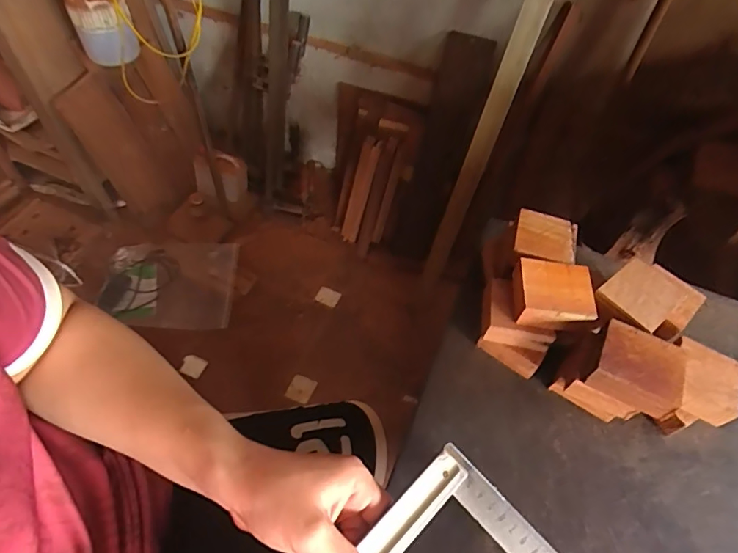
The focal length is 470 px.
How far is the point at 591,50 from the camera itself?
1.166 meters

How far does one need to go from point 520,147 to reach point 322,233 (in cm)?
70.6

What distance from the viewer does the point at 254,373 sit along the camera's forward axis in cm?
133.7

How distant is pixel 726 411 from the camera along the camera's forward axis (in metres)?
0.388

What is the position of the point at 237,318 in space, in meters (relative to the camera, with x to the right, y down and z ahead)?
(-0.398, 0.128, 1.421)

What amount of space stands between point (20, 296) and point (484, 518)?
14.27 inches

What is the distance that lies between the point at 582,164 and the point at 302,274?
91.4cm

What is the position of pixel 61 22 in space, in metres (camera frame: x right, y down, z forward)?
(-0.814, -0.672, 1.242)

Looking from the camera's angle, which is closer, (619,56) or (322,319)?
(619,56)

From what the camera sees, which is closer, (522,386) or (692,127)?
(522,386)

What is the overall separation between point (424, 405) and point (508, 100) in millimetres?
793

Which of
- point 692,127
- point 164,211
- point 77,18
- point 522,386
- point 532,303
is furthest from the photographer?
point 164,211

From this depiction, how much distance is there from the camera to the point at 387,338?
1.403 metres

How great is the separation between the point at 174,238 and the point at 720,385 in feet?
5.359

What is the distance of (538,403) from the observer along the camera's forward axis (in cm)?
43.6

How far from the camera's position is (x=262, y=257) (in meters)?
1.558

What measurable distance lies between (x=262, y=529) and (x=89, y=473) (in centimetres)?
18.3

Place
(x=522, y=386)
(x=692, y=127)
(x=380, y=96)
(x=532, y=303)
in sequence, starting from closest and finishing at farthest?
(x=532, y=303), (x=522, y=386), (x=692, y=127), (x=380, y=96)

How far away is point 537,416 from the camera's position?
1.404 feet

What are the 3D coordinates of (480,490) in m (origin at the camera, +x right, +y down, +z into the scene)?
(0.080, 0.155, 0.340)

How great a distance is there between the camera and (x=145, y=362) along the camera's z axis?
1.247ft

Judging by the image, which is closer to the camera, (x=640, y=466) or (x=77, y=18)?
(x=640, y=466)

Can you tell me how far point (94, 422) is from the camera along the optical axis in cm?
36.5
